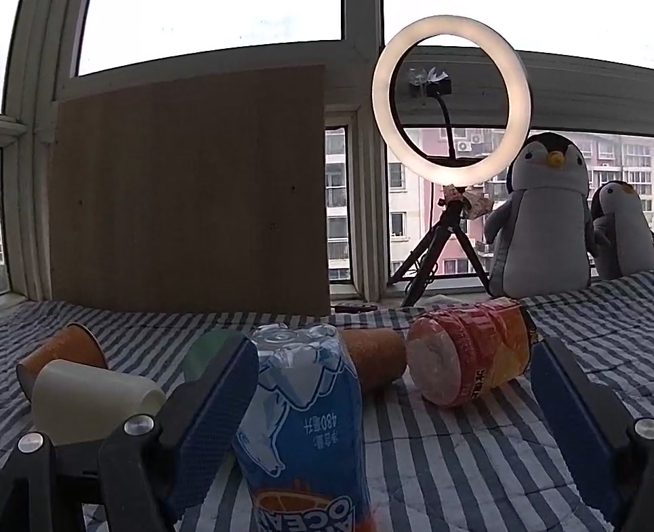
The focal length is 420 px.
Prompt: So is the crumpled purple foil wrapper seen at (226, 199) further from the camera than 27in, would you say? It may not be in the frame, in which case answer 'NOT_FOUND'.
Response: NOT_FOUND

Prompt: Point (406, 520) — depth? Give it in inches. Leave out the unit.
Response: 8.2

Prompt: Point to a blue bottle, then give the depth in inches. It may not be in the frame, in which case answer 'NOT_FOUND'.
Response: (305, 444), 6.4in

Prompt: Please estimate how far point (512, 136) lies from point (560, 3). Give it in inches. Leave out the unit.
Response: 17.9

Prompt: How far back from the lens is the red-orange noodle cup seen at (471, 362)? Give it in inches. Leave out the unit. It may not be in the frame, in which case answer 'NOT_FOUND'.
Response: 12.1

